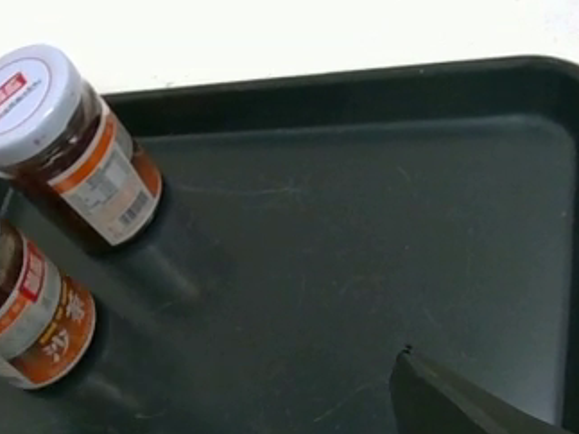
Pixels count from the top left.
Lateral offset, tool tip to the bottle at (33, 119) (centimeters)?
left by 7.1 centimeters
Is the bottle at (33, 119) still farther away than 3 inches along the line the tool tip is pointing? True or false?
true
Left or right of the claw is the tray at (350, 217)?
right
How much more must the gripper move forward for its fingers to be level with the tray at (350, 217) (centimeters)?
15.2 centimeters
